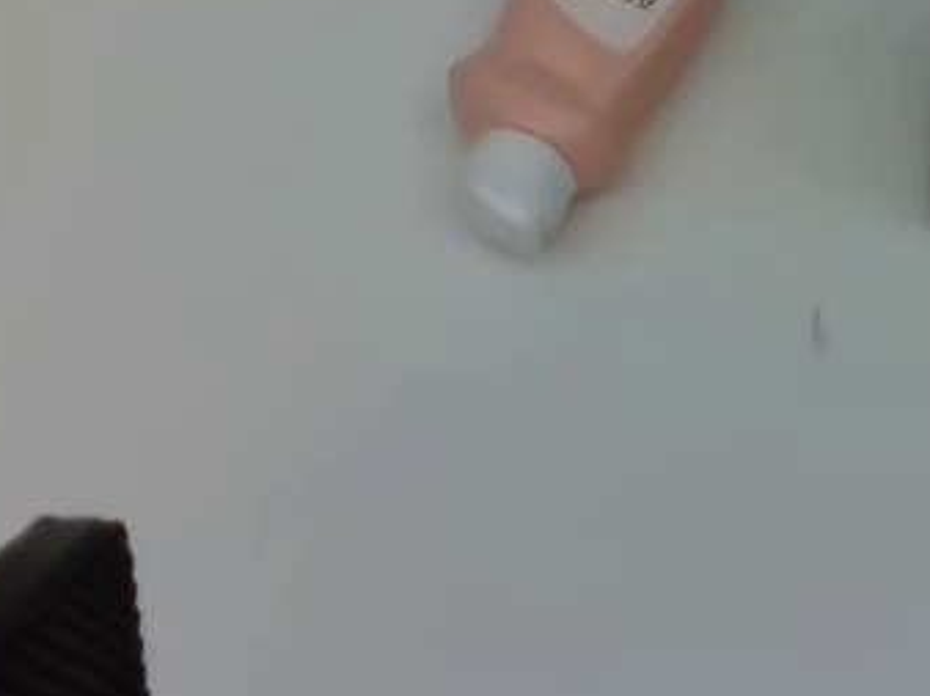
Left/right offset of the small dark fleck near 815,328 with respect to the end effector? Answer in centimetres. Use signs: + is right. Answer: 4.3
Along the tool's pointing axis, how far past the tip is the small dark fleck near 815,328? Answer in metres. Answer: 0.265
